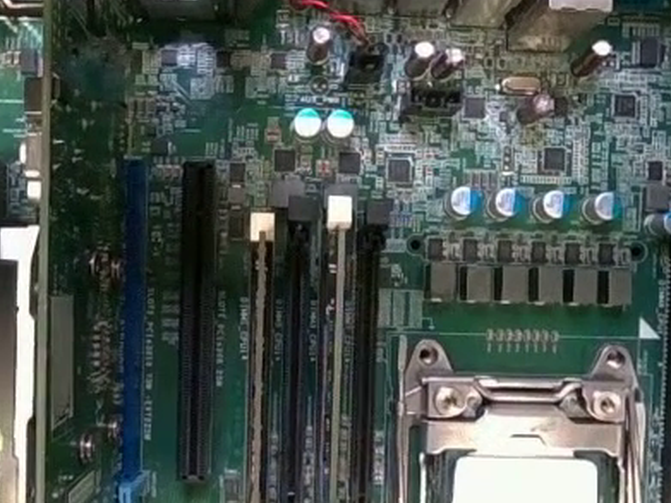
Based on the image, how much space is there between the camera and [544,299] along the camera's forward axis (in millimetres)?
199

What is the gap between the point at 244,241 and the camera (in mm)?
197

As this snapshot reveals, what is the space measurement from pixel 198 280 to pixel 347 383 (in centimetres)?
5.2

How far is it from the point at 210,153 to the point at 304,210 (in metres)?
0.04

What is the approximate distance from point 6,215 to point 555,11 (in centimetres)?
15.9

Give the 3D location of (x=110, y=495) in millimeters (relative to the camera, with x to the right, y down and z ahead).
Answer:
(-59, 64, 168)

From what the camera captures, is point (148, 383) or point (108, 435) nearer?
point (108, 435)

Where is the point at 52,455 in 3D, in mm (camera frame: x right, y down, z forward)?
(-55, 40, 124)

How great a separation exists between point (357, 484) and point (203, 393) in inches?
2.06

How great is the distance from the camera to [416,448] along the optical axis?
0.638 ft

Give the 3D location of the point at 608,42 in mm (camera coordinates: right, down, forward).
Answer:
(80, -61, 214)

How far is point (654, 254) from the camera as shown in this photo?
0.21 metres

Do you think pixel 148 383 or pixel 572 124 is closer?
pixel 148 383

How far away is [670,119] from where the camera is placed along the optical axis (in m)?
0.21

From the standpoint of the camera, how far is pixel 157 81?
7.82 inches

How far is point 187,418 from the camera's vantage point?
187 millimetres

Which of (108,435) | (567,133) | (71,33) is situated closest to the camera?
(71,33)

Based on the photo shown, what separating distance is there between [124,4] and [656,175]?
160 millimetres

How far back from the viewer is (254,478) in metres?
0.18

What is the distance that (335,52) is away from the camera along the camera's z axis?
204 millimetres

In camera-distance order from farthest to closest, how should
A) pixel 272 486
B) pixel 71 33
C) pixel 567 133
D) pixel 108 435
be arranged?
pixel 567 133
pixel 272 486
pixel 108 435
pixel 71 33

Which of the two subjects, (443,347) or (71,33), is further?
(443,347)

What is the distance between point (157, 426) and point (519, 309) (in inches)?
4.40
